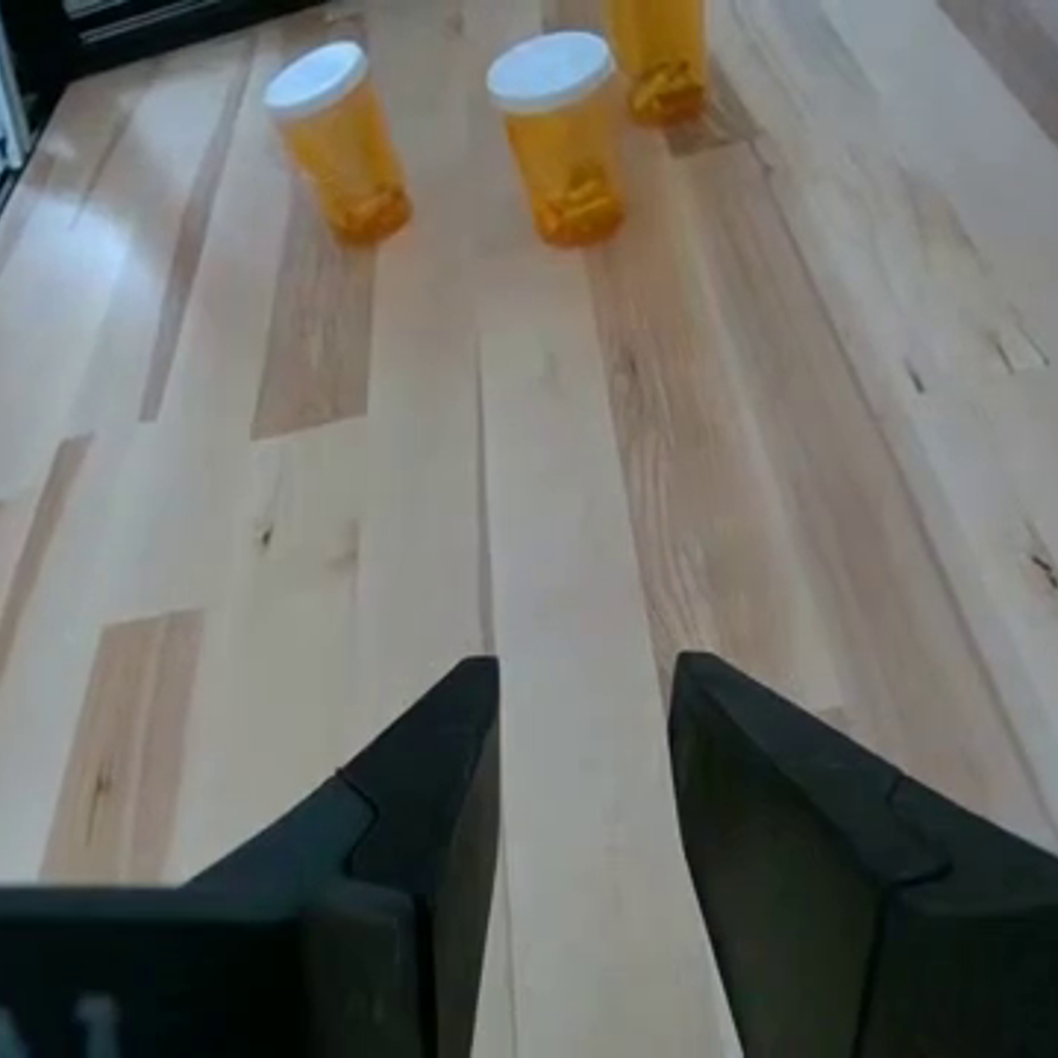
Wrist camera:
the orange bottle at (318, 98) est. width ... 4 centimeters
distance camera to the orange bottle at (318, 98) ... 37 centimeters
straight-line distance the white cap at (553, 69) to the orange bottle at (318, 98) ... 9 centimeters
